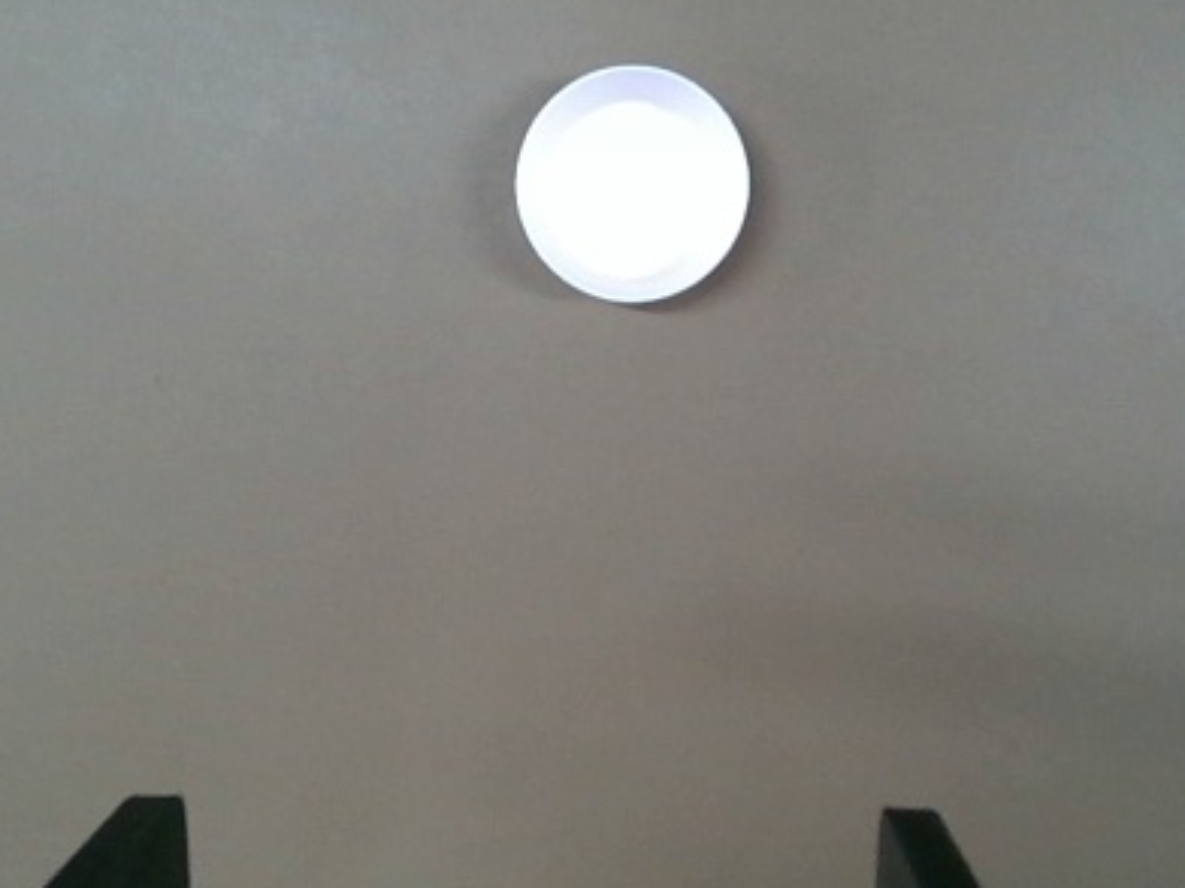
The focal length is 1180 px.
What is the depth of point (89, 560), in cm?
68.5
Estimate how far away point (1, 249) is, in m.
0.66
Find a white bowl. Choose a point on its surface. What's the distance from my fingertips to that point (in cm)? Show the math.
Where the fingertips would meet: at (534, 875), depth ≈ 16.4 cm
White bowl: at (636, 185), depth ≈ 64.2 cm
Ahead = object depth - fingertip depth = 64.2 - 16.4 = 47.8 cm
Right of the fingertips ≈ 2.6 cm
Down from the fingertips ≈ -19.8 cm
Distance = √(ahead² + right² + down²) = √(47.8² + 2.6² + (-19.8)²) = 51.8 cm
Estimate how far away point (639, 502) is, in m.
0.67
